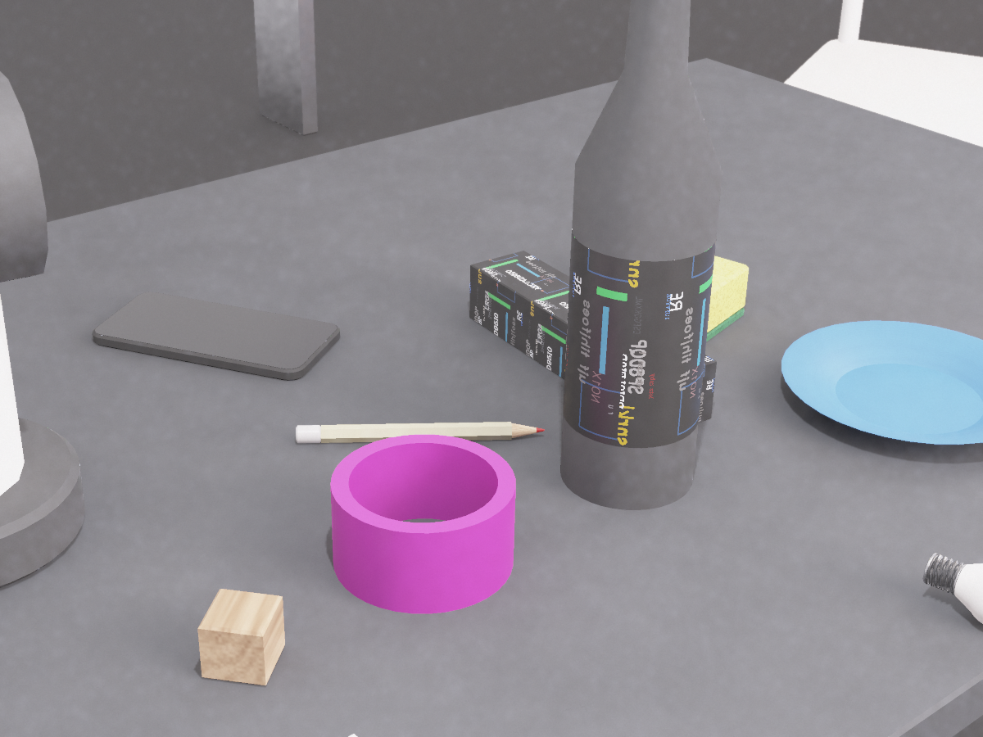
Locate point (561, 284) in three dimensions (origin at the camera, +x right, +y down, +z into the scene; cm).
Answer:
(4.6, -5.5, 101.0)

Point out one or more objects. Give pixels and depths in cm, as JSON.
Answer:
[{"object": "block", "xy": [242, 636], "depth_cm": 69.7}]

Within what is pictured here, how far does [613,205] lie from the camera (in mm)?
768

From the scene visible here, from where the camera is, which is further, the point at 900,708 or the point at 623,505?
the point at 623,505

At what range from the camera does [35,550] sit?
77.5 centimetres

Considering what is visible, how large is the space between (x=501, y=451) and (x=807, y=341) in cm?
23.1

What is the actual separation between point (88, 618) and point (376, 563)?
0.143 meters

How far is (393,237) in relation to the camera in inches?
46.28

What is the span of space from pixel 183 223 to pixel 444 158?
25.3 cm

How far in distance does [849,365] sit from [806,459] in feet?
0.390

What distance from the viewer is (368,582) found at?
761 mm

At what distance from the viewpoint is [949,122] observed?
192.2 centimetres

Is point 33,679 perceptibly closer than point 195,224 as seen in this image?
Yes

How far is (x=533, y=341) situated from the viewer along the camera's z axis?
0.995 m

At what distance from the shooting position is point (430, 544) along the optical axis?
741 mm

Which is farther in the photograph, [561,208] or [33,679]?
[561,208]

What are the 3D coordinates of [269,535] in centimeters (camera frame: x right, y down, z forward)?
(-11.9, 8.9, 81.7)

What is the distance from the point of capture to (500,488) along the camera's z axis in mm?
774
